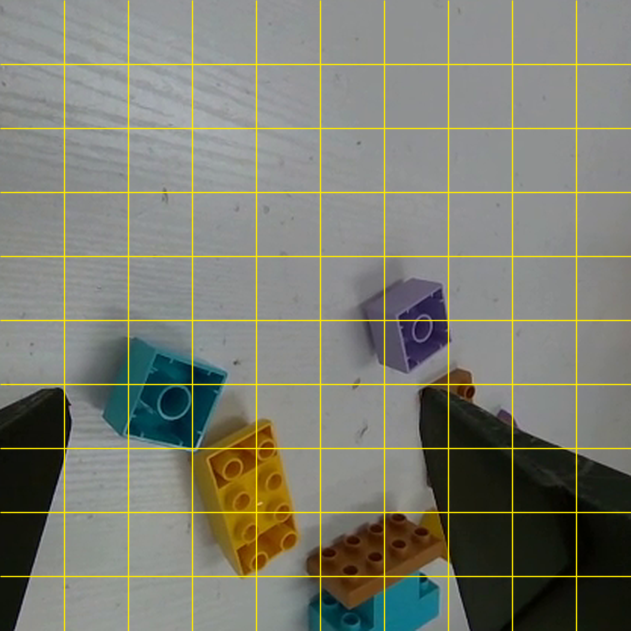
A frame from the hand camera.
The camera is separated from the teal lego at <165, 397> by 21.2 centimeters.
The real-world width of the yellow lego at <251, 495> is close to 3.5 centimeters.
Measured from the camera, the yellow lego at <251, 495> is 23.7 centimeters away.
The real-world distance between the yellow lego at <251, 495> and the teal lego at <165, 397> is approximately 5.7 centimeters.
